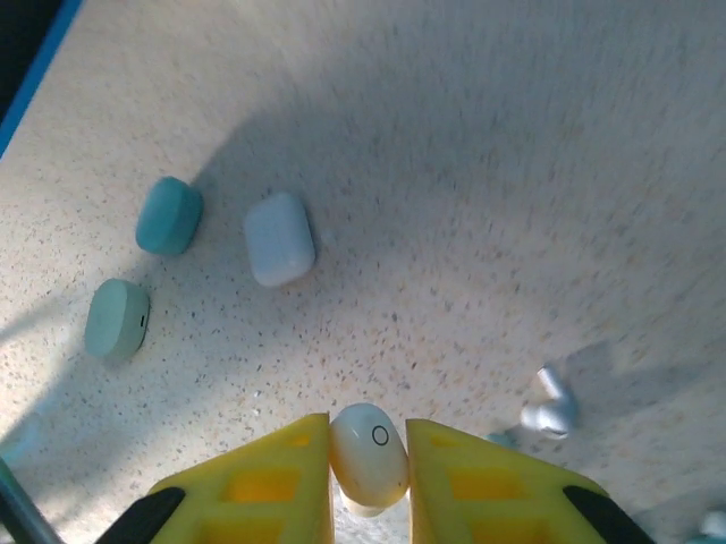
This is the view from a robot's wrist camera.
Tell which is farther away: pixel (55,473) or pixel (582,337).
pixel (55,473)
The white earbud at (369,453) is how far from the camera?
approx. 8.7 centimetres
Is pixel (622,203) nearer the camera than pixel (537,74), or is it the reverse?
pixel (622,203)
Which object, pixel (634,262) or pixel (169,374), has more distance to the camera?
pixel (169,374)
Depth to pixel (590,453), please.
approx. 19.9 centimetres
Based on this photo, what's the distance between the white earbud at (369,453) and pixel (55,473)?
approx. 37.0 centimetres
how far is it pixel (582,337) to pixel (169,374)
approx. 26.9 centimetres
